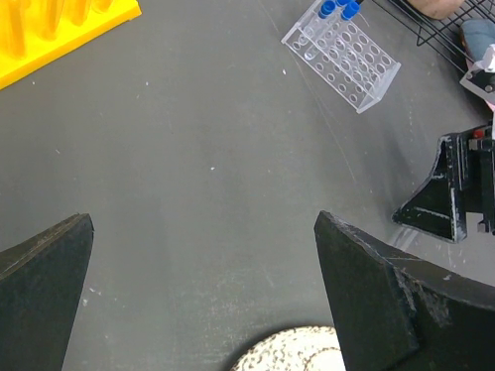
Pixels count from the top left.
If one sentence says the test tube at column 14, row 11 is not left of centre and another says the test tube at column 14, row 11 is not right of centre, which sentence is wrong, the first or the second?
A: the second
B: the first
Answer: B
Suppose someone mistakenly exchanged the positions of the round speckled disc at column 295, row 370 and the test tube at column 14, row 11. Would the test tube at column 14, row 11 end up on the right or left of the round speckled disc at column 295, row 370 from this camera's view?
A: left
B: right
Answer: B
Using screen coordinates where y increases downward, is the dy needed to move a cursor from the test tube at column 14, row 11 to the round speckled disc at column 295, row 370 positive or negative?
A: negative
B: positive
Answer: B
